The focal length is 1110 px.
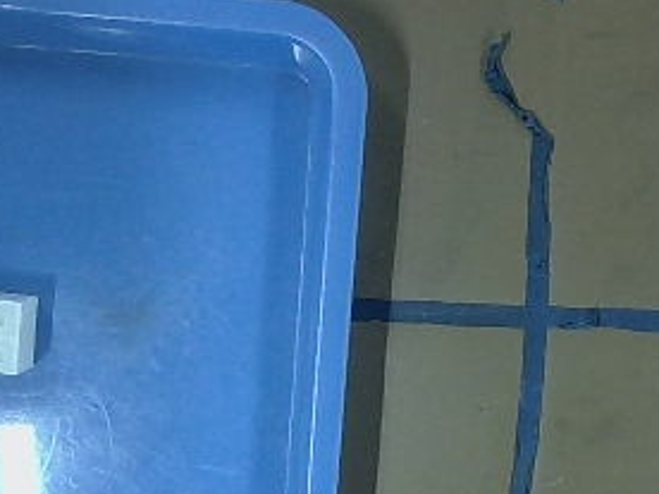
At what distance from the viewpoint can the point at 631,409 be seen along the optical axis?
0.475 metres

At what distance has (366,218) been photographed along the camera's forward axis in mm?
482

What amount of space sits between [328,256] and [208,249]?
64mm

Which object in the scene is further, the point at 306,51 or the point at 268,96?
the point at 268,96

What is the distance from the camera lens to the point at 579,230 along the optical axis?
0.472 m

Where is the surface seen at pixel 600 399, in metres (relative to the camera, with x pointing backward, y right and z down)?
(-0.476, 0.119, 0.067)

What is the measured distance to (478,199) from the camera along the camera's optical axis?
0.476m

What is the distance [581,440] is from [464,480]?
0.181 ft

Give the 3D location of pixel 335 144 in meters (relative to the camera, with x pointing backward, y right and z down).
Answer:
(-0.448, 0.003, -0.041)

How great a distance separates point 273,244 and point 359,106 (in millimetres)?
78

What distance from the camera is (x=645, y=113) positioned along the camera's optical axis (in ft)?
1.523

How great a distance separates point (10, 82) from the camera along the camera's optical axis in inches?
19.49

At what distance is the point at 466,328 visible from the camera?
0.481 m

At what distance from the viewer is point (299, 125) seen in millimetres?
481

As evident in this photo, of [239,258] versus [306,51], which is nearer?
[306,51]

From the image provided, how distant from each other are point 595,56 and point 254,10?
14.2 centimetres

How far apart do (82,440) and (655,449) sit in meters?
0.256

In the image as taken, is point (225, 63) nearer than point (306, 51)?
No

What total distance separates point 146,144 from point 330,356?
122 mm

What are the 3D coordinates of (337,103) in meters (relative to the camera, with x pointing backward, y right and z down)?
(-0.446, 0.004, -0.056)

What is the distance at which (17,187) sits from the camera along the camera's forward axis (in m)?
0.499
